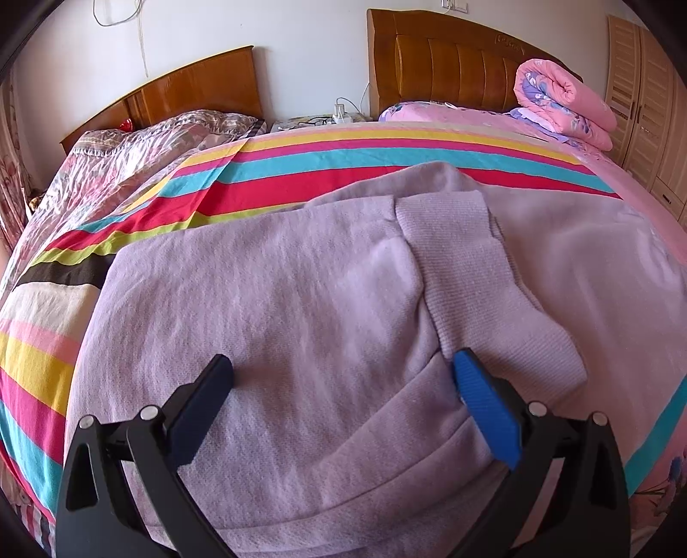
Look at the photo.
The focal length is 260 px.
[request] Tell me the distance from the viewpoint to the striped bedsheet at pixel (300, 159). [millimetres] Just the number.
[reply] 306
[request] Where in the image do you see a ribbed cuff, and how far from the camera (in millimetres)?
[reply] (468, 266), 136 mm
[request] distance camera the patterned cover at pixel (142, 155)
[millimetres] Just the number.
[reply] 847
